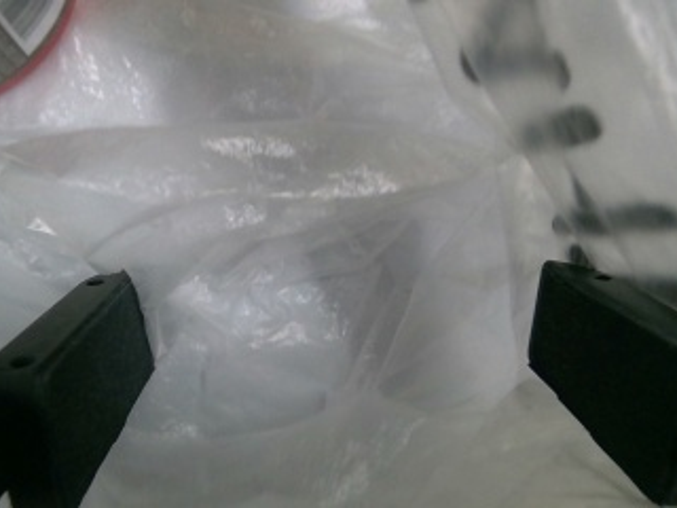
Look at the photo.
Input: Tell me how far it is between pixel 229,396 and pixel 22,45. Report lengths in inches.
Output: approx. 3.2 in
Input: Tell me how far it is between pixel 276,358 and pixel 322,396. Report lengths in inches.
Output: approx. 0.5 in
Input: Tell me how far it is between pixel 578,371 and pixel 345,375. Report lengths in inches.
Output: approx. 1.8 in
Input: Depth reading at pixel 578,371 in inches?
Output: approx. 3.4 in
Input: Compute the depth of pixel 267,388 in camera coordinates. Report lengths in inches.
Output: approx. 3.8 in
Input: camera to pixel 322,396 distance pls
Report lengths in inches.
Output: approx. 4.0 in
